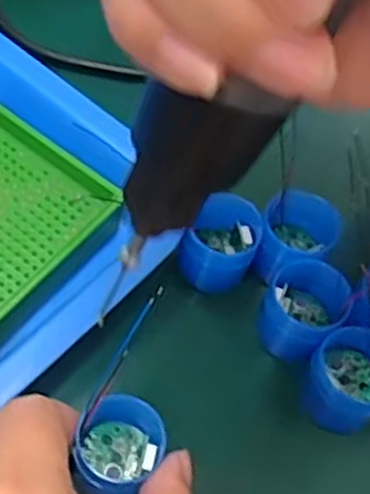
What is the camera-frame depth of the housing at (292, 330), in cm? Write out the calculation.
Opposite edges: (304, 258), (304, 361)
Actual span parallel to the image plane: about 3.9 cm
Apparent span = 361 - 258 = 103 px
Focal length: about 750 px
Depth = focal length * actual span / apparent span = 750 * 3.9 / 103 = 28.4 cm
